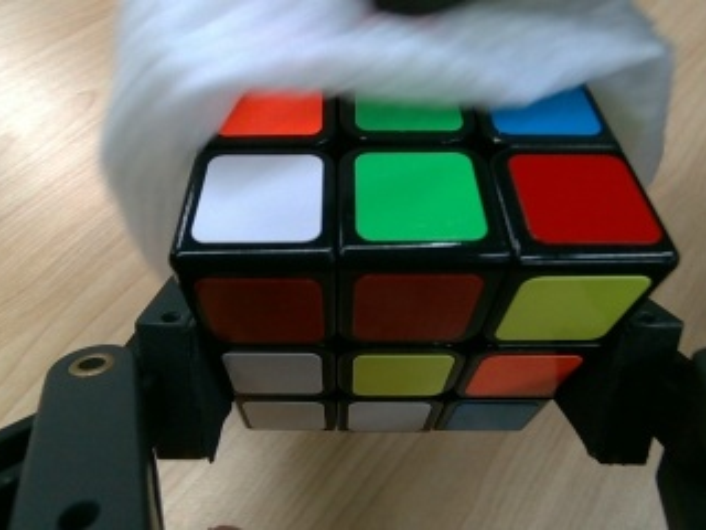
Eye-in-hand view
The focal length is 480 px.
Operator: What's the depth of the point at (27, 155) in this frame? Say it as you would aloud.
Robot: two hundred one millimetres
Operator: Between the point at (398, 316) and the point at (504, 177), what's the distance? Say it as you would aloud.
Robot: twenty-four millimetres
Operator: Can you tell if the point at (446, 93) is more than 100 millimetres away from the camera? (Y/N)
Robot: N
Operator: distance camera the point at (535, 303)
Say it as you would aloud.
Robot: sixty-four millimetres
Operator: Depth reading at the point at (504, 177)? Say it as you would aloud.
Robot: sixty-five millimetres
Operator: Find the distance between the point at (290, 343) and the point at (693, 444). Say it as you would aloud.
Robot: fifty-seven millimetres
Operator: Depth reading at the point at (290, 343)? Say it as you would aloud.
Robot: seventy-two millimetres
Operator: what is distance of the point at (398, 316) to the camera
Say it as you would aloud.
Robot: sixty-seven millimetres
